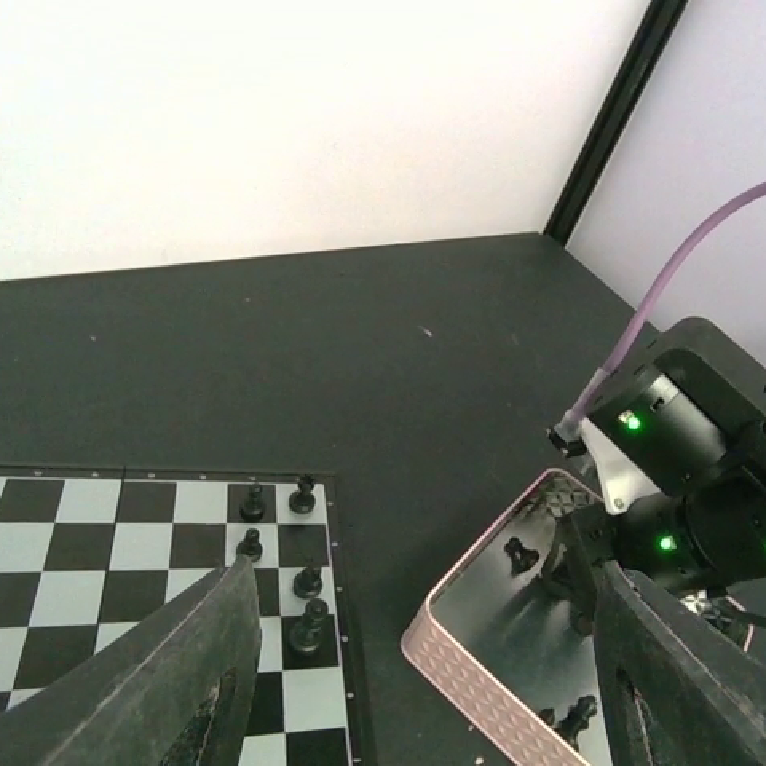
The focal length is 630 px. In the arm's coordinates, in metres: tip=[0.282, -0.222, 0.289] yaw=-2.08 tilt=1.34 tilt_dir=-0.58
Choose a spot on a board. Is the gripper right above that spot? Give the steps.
Board: pixel (69, 554)
Going straight down, the gripper lands: below the image
Gap right in the image ≈ -0.135 m
Gap up in the image ≈ 0.154 m
Image right, in the arm's axes = (cos(yaw), sin(yaw)) = (cos(-2.08), sin(-2.08)) = (-0.487, -0.873)
Image up, in the arm's axes = (-sin(yaw), cos(yaw)) = (0.873, -0.487)
Move = gap right * image right + gap up * image up = -0.135 * (-0.487, -0.873) + 0.154 * (0.873, -0.487) = (0.200, 0.043) m
Goal = tip + move = (0.282, -0.222) + (0.200, 0.043) = (0.482, -0.179) m
Length of the move = sqrt(0.200^2 + 0.043^2) = 0.205 m
Lined up (within 0.02 m)? 0.205 >= 0.02, so no
